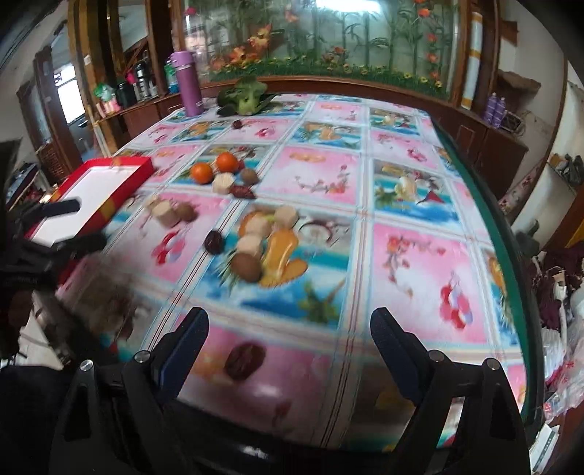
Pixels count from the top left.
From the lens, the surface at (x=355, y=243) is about 21.1 cm away.
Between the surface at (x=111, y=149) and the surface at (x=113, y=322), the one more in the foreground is the surface at (x=113, y=322).
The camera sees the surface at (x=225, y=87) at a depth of 114.3 cm.
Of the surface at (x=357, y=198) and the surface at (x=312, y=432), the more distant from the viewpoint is the surface at (x=357, y=198).
